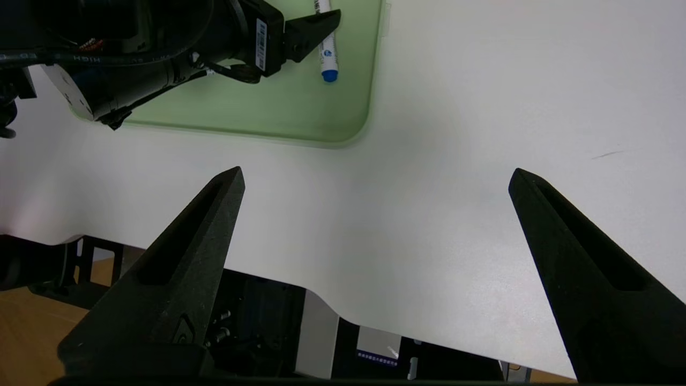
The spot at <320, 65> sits 34.3 cm from the camera.
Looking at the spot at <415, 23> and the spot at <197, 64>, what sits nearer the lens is the spot at <197, 64>.
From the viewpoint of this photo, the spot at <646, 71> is 27.1 cm away.
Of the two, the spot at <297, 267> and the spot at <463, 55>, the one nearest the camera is the spot at <463, 55>.
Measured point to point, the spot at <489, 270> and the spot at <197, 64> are 28.7 cm apart.
